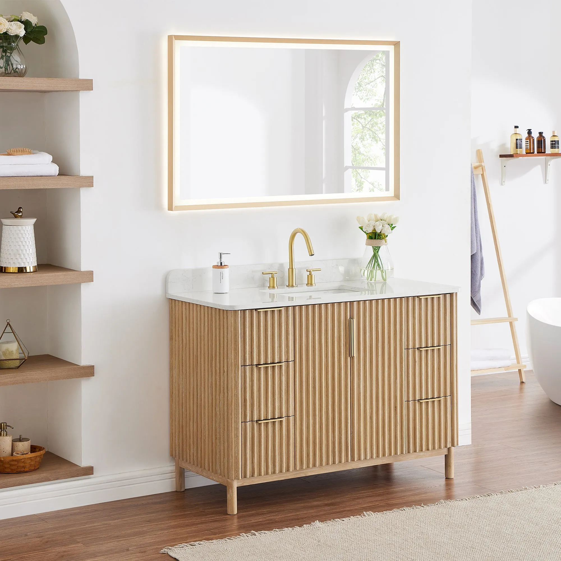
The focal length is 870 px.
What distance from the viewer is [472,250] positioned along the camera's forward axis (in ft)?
17.1

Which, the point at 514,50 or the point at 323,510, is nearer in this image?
the point at 323,510

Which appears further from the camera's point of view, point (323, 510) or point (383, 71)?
point (383, 71)

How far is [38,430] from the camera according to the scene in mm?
3762

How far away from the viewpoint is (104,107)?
11.3 feet

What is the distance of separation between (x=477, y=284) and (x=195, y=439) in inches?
95.2

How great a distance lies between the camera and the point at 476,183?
18.7 feet

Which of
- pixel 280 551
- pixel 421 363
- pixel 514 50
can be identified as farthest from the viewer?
pixel 514 50

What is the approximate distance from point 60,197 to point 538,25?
374 centimetres

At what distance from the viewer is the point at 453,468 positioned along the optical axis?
3.77m

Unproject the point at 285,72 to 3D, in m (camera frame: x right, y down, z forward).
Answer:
(0.02, -0.90, 3.80)

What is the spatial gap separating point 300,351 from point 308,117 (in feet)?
3.66

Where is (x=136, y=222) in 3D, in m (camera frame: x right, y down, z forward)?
(-0.59, -0.24, 3.56)

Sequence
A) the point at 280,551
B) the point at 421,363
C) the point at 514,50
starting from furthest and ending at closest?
the point at 514,50 → the point at 421,363 → the point at 280,551

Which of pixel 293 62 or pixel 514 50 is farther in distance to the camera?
pixel 514 50

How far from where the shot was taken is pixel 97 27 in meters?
3.42

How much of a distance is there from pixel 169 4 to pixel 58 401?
1.70 metres

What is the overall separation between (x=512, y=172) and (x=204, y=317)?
127 inches

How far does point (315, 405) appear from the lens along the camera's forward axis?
11.3ft

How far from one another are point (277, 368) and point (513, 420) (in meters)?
1.95

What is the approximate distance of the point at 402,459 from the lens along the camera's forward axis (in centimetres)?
366

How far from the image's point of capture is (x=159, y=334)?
3.64 m

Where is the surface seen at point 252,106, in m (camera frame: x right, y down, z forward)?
(-0.12, -0.75, 3.75)
